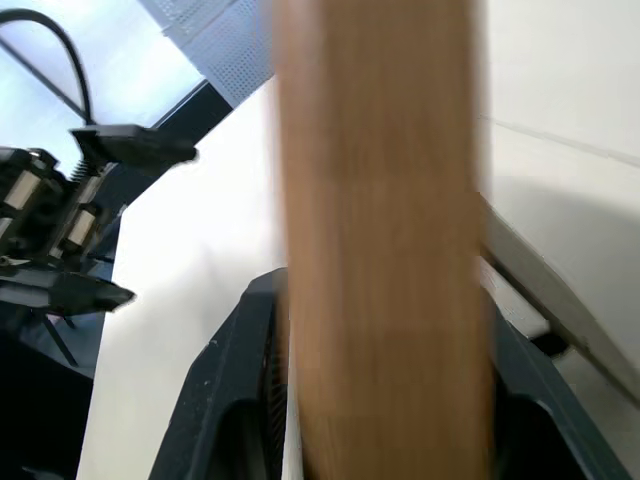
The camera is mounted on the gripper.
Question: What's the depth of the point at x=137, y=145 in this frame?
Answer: It's about 7.6 inches away.

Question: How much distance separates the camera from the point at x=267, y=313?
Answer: Around 2.8 inches.

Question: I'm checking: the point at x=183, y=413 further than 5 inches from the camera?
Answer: no

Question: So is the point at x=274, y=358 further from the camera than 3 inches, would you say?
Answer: no

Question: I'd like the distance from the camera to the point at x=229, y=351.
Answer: Roughly 2.6 inches from the viewpoint.

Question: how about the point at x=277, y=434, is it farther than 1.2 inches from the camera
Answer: yes

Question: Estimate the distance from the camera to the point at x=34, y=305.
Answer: It's 6.4 inches away.

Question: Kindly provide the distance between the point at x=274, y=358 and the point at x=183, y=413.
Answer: That's roughly 0.6 inches.

